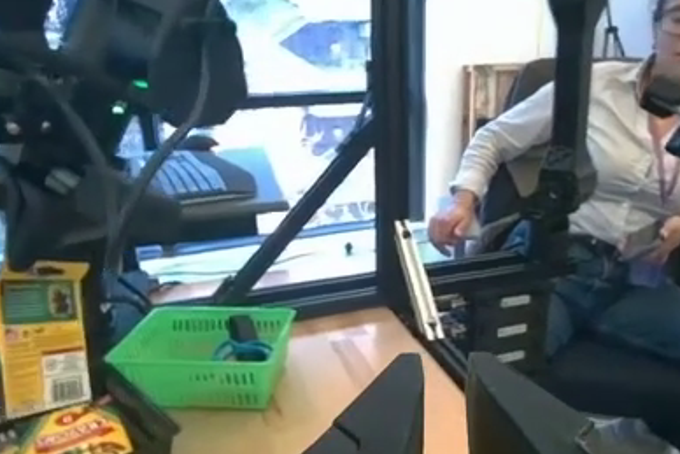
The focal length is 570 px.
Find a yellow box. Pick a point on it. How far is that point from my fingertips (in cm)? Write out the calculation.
Where the fingertips would meet: pixel (442, 380), depth ≈ 11.0 cm
Yellow box: pixel (39, 339), depth ≈ 41.5 cm
Forward = object depth − fingertip depth = 41.5 − 11.0 = 30.5 cm
Right of the fingertips ≈ -26.8 cm
Down from the fingertips ≈ 2.4 cm
Total distance = √(forward² + right² + down²) = √(30.5² + (-26.8)² + 2.4²) = 40.7 cm
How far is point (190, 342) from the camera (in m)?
0.61
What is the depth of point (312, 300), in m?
0.71
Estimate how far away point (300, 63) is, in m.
3.40
